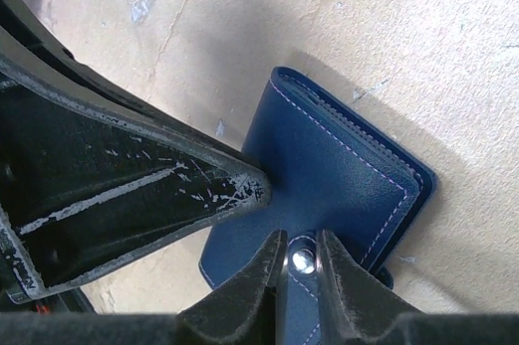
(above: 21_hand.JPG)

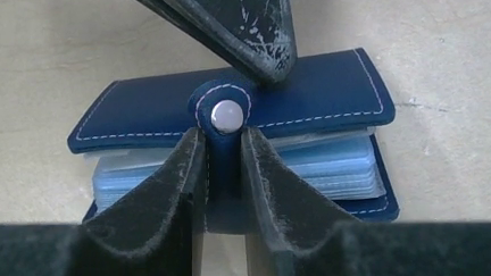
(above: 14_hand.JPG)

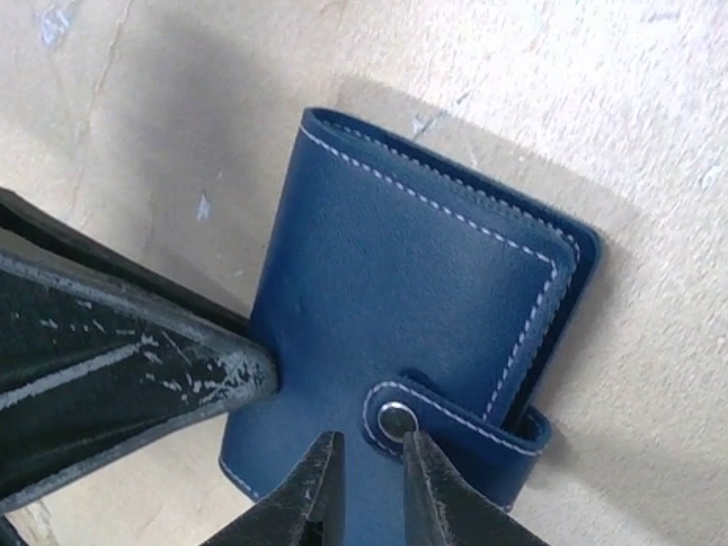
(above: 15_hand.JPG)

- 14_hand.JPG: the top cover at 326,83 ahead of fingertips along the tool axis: 2.9 centimeters.
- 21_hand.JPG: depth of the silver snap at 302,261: 15.8 centimeters.
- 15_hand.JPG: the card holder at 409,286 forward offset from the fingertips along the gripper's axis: 2.6 centimeters.
